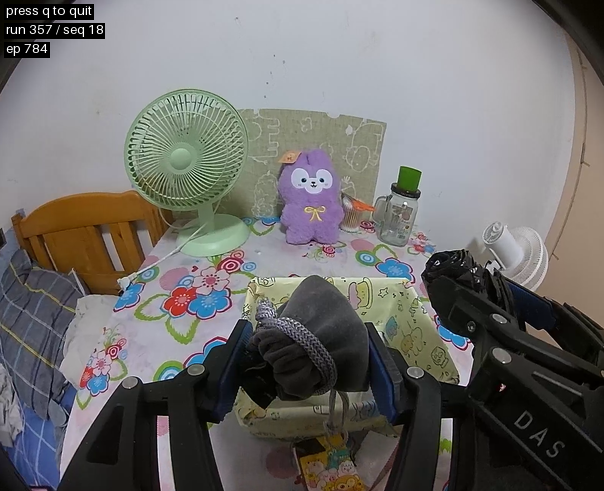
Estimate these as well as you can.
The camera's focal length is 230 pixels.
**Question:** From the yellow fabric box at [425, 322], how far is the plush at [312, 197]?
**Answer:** 34.2 cm

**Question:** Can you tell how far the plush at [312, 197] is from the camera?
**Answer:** 48.3 cm

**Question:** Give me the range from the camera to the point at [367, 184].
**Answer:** 59.5 cm

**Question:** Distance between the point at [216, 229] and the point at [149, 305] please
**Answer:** 23.5 cm

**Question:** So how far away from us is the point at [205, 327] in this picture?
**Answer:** 30.2 cm

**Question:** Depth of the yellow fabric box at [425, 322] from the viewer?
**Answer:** 21.5 cm

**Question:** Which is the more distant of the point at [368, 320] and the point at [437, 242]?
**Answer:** the point at [437, 242]

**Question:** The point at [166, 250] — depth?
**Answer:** 45.9 cm

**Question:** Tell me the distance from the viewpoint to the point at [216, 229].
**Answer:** 50.3 cm

